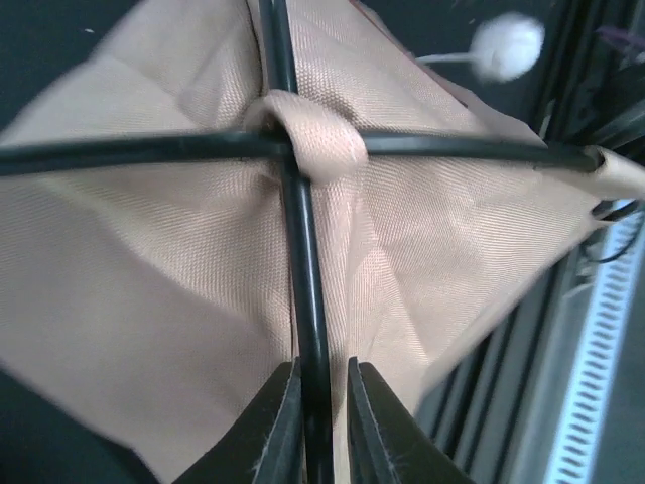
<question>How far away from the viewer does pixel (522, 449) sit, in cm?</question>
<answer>It's 39.5 centimetres away.</answer>
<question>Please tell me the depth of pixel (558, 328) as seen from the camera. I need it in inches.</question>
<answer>I'd say 16.6 inches.</answer>
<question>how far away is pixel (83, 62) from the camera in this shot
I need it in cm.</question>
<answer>Estimated at 50.7 centimetres.</answer>
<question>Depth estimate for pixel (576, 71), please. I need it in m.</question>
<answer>Roughly 0.498 metres from the viewpoint.</answer>
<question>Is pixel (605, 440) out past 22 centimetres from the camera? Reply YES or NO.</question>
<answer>YES</answer>
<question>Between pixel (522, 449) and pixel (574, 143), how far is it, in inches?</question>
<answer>13.1 inches</answer>
